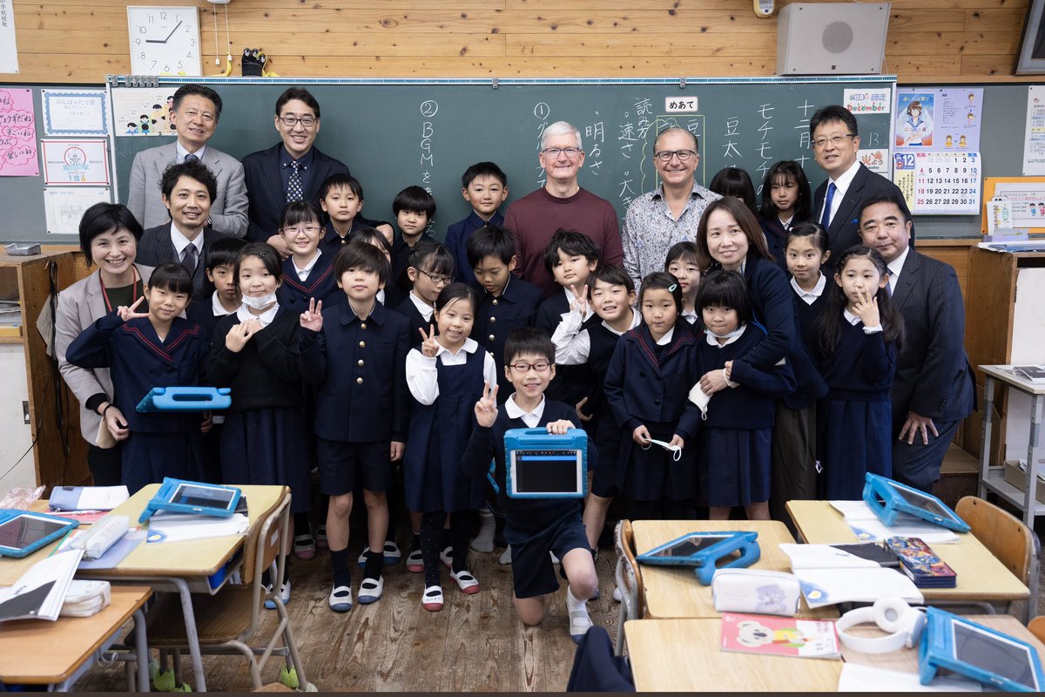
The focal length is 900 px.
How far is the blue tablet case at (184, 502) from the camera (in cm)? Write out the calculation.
Opposite edges: (148, 501), (241, 497)
True span ≈ 25.7 cm
Span in pixels = √((241 − 148)² + (501 − 497)²) = 93 px
Depth = focal length × true span ÷ span in pixels = 900 × 25.7 ÷ 93 = 248.7 cm
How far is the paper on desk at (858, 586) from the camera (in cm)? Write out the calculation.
Opposite edges: (801, 591), (916, 586)
True span ≈ 25.6 cm
Span in pixels = √((916 − 801)² + (591 − 586)²) = 115 px
Depth = focal length × true span ÷ span in pixels = 900 × 25.6 ÷ 115 = 200.3 cm
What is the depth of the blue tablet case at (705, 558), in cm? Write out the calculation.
Opposite edges: (637, 561), (760, 556)
True span ≈ 30.1 cm
Span in pixels = √((760 − 637)² + (561 − 556)²) = 123 px
Depth = focal length × true span ÷ span in pixels = 900 × 30.1 ÷ 123 = 220.2 cm
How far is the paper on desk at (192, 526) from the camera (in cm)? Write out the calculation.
Opposite edges: (147, 529), (250, 526)
True span ≈ 27.7 cm
Span in pixels = √((250 − 147)² + (529 − 526)²) = 103 px
Depth = focal length × true span ÷ span in pixels = 900 × 27.7 ÷ 103 = 242.0 cm
